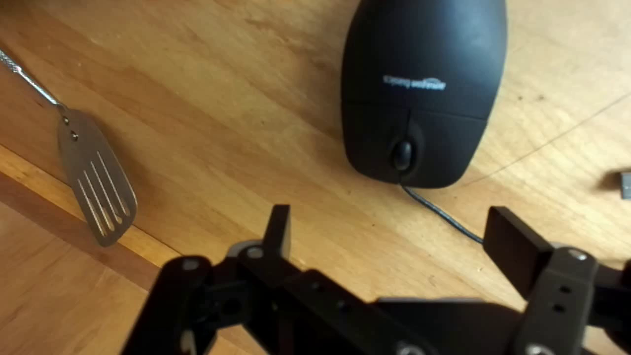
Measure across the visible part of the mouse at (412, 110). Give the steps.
Real size ≈ 5.7 cm
Edge pixels: (340, 101), (488, 120)
Size in pixels = √((488 - 340)² + (120 - 101)²) = 149 px
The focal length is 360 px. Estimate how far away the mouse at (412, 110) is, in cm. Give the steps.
Depth = focal length · real size / size in pixels = 360 · 5.7 / 149 = 13.8 cm
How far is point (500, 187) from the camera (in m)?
0.177
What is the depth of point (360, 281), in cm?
24.0
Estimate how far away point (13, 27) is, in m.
0.217
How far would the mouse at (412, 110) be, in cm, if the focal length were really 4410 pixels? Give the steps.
Depth = focal length · real size / size in pixels = 4410 · 5.7 / 149 = 168.7 cm
